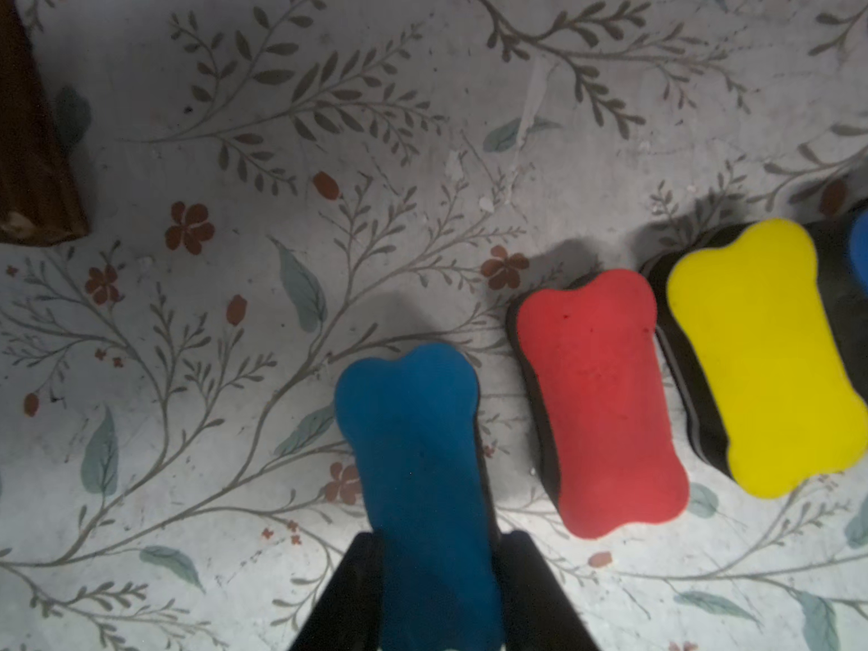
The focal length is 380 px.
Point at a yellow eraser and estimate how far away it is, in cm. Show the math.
Pixel: (746, 305)
Endpoints: (730, 244), (815, 473)
Size in pixels = √((815 - 730)² + (473 - 244)²) = 244 px
Real size ≈ 6.4 cm
Depth = focal length × real size / size in pixels = 380 × 6.4 / 244 = 10.0 cm
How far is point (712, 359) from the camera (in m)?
0.10
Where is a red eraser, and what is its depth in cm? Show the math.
Pixel: (615, 478)
Endpoints: (575, 288), (629, 522)
Size in pixels = √((629 - 575)² + (522 - 288)²) = 240 px
Real size ≈ 6.4 cm
Depth = focal length × real size / size in pixels = 380 × 6.4 / 240 = 10.1 cm
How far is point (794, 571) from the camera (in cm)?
12.6
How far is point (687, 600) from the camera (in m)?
0.13
